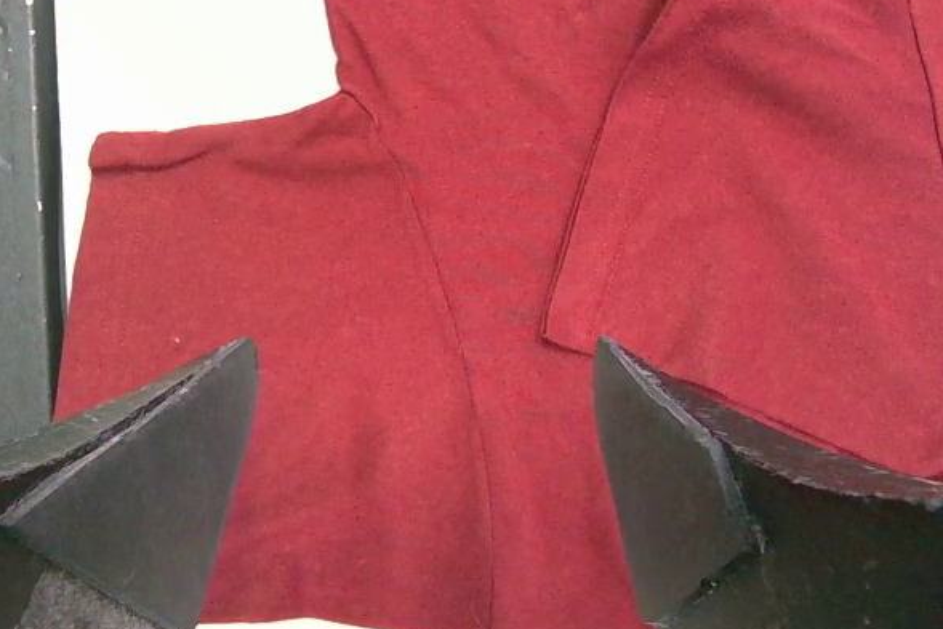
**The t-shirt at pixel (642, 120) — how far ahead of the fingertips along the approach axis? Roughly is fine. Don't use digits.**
One hundred thirty-one millimetres

